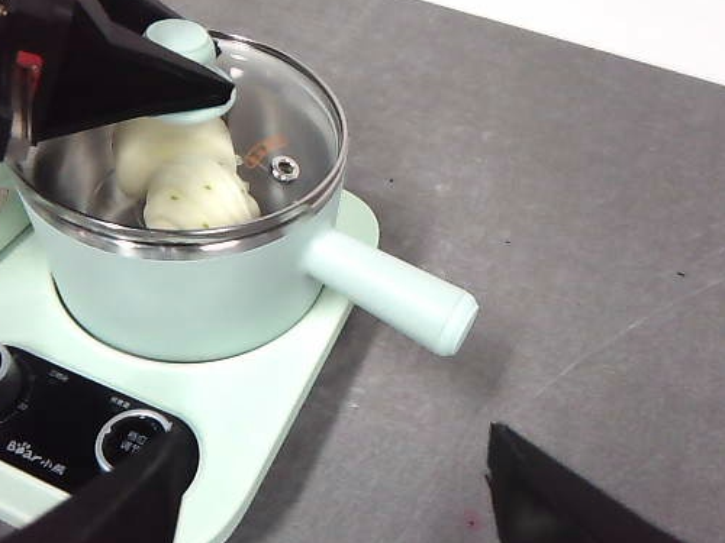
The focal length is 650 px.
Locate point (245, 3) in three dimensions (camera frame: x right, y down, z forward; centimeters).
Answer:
(-12.0, -27.5, 67.7)

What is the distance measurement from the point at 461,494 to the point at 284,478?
0.098m

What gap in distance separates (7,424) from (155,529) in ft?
0.755

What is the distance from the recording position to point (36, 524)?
83mm

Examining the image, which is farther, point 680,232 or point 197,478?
point 680,232

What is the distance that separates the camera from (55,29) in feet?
0.740

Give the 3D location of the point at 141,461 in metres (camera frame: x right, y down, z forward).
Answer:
(-0.035, 0.030, 0.102)

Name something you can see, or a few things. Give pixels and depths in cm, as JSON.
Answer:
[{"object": "steamer", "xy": [193, 287], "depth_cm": 28.6}]

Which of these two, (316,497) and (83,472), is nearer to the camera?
(83,472)

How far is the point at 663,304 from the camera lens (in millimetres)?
472

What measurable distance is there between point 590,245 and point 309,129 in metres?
0.263

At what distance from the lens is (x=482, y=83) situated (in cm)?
63.1

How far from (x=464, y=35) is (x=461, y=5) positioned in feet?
0.175

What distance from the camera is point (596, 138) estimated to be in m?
0.594

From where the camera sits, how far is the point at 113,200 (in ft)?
1.122

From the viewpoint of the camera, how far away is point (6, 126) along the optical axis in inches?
9.53

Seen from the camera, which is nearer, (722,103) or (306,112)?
(306,112)

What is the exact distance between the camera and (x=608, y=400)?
412 millimetres
